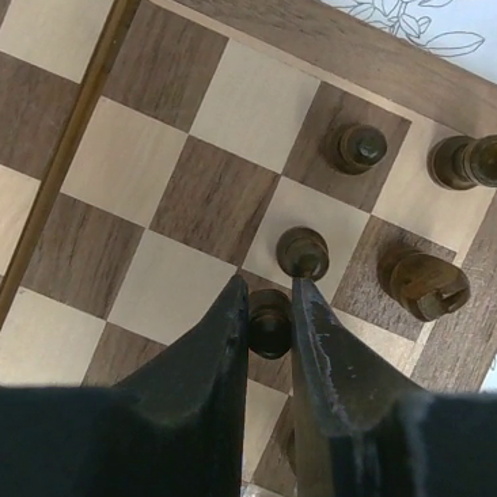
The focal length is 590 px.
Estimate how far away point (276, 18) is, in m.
0.17
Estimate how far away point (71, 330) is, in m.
0.18
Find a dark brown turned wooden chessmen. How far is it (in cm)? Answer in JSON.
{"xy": [471, 162], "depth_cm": 14.9}
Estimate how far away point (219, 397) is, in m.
0.07
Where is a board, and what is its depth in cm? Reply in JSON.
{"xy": [27, 196], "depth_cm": 17.3}
